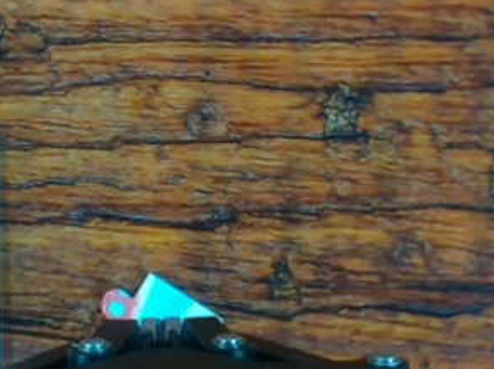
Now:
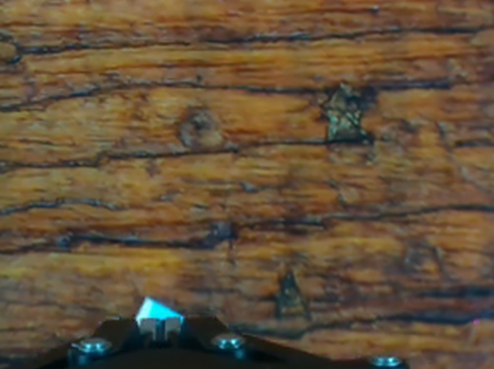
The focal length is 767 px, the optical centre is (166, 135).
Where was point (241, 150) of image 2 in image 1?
[243, 141]
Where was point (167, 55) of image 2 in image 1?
[179, 50]
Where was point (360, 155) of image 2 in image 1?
[355, 151]
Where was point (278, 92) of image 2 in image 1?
[280, 89]
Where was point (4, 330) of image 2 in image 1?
[19, 294]
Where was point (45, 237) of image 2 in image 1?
[60, 211]
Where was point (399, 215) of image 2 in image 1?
[390, 210]
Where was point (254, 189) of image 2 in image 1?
[254, 178]
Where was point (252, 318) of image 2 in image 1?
[247, 298]
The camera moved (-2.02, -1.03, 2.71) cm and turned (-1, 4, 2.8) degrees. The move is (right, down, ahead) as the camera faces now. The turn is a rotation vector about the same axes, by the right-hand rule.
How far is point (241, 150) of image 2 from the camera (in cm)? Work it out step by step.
In image 1: (243, 141)
Lens distortion: small
Without the rotation = (243, 141) rotated by (1, -4, -2.8) degrees = (189, 125)
Parallax in x = 189 − 241 = -52 px
Pixels from centre = 189 − 166 = 23 px
Depth = (focal length × move right − pixels from centre × move ahead) / parallax = (767 × (-2.02) − 23 × 2.71) / (-52) = (-1549.34 − 62.33) / (-52) = -1611.67 / (-52) = 31.0 cm
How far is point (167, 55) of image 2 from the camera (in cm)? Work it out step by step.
In image 1: (179, 50)
Lens distortion: small
Without the rotation = (179, 50) rotated by (1, -4, -2.8) degrees = (121, 37)
Parallax in x = 121 − 167 = -46 px
Pixels from centre = 121 − 166 = -45 px
Depth = (focal length × move right − pixels from centre × move ahead) / parallax = (767 × (-2.02) − (-45) × 2.71) / (-46) = (-1549.34 − (-121.95)) / (-46) = -1427.39 / (-46) = 31.0 cm
